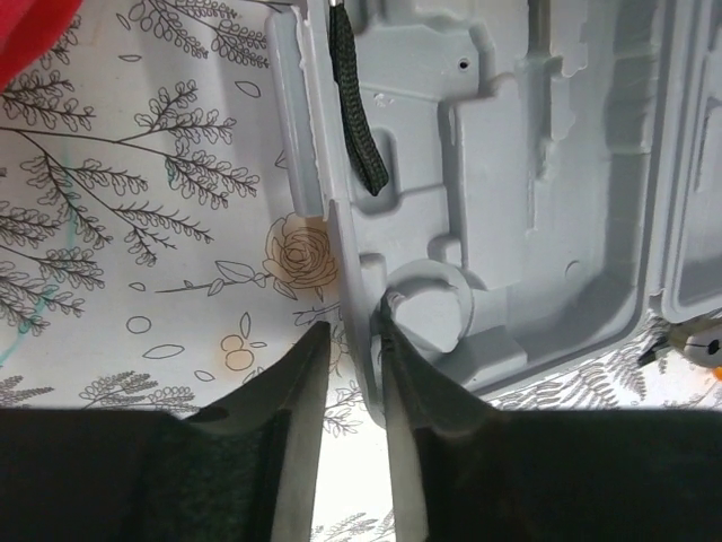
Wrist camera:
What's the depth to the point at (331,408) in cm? roughly 16.1 cm
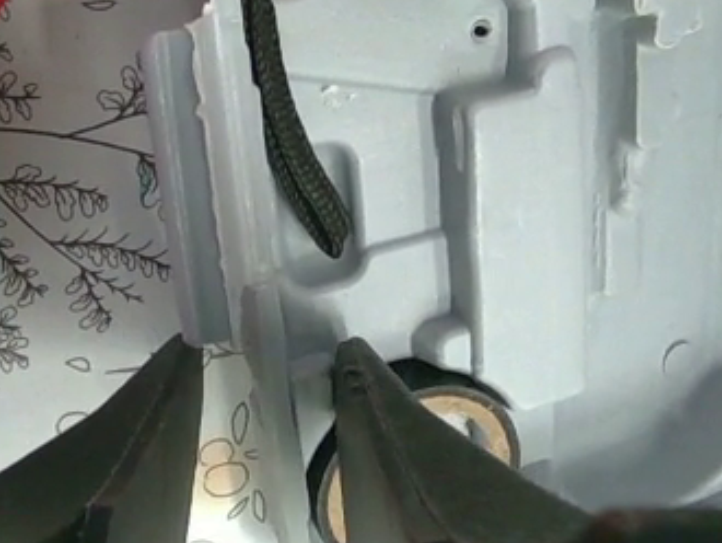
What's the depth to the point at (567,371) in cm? roughly 16.6 cm
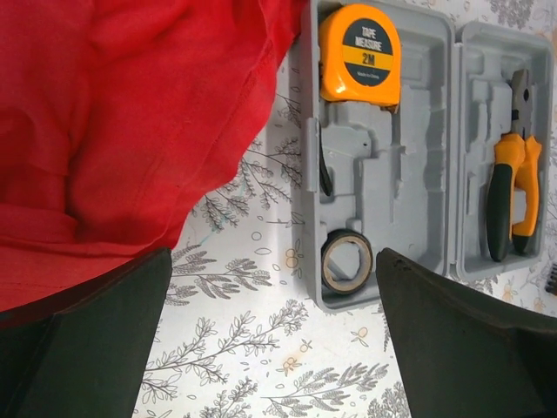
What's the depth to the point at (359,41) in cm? roughly 20.5 cm
